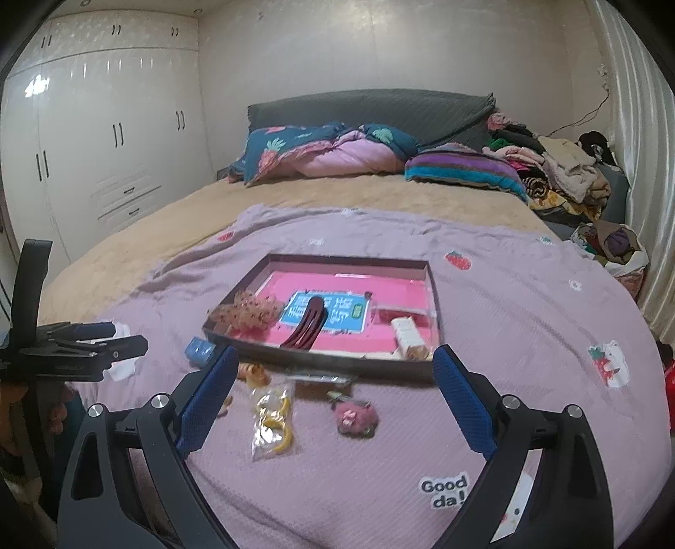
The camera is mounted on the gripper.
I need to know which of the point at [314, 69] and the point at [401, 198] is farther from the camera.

The point at [314, 69]

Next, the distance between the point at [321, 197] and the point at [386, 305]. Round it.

0.73m

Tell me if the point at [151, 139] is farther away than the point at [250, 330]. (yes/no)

Yes

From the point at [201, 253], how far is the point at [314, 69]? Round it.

2.25m

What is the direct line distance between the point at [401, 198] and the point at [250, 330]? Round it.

0.76m

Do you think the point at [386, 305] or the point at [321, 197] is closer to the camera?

The point at [386, 305]

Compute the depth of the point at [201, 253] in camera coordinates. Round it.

0.55m

